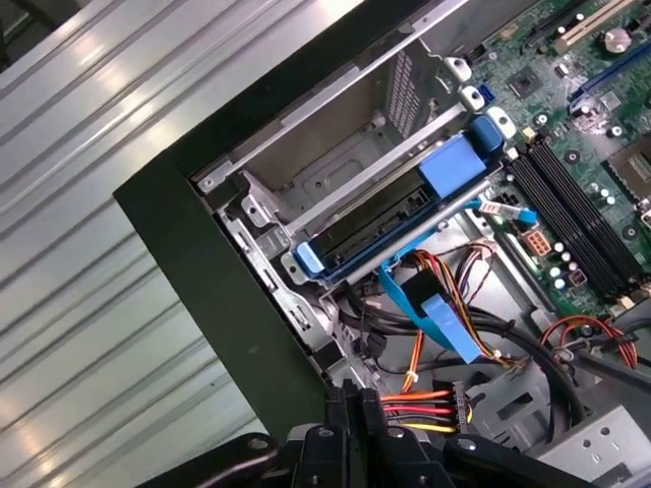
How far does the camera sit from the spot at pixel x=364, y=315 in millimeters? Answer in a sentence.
The camera is 293mm from the spot at pixel x=364, y=315.
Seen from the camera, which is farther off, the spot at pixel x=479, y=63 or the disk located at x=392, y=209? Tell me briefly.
Farther: the spot at pixel x=479, y=63
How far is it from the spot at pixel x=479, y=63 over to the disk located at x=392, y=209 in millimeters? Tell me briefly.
216mm
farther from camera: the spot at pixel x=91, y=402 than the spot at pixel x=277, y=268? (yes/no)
Yes.
